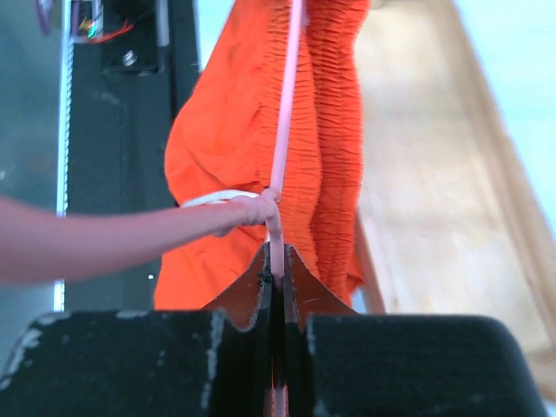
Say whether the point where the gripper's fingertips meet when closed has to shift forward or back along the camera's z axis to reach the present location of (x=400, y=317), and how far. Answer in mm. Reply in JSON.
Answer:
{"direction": "back", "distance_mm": 115}

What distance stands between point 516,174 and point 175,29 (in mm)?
490

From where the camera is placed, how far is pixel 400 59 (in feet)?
1.638

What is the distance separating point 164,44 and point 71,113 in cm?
14.9

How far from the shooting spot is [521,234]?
1.401 ft

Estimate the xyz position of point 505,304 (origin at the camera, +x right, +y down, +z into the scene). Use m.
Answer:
(0.278, 0.117, 0.418)

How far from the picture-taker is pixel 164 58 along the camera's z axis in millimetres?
445

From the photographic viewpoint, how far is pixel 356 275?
0.387 meters

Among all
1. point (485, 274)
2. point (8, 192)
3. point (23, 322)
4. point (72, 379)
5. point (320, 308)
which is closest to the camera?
point (72, 379)

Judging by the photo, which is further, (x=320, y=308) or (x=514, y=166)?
(x=514, y=166)

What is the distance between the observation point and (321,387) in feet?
0.104

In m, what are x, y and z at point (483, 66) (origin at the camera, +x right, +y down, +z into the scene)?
(0.277, -0.199, 0.462)

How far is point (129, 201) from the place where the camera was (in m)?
0.388

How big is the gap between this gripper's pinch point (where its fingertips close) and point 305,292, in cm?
5.9

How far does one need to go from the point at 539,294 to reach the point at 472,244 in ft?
0.318

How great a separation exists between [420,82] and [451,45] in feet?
0.264

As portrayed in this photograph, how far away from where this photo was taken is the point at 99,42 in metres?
0.436

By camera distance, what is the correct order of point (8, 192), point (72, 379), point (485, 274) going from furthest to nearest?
point (485, 274) → point (8, 192) → point (72, 379)

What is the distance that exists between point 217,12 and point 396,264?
0.424 metres

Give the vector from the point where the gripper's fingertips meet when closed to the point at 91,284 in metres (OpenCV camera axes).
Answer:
(-0.201, 0.062, 0.209)

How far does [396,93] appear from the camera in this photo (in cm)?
48.2

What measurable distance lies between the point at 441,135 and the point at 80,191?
1.539 ft

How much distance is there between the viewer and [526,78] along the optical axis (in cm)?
52.9

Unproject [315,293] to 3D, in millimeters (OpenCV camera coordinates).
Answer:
(9, 22, 90)

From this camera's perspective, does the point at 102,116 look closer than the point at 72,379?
No

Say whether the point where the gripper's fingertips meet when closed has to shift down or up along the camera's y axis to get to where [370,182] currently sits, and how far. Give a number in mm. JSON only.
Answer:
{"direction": "up", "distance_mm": 54}
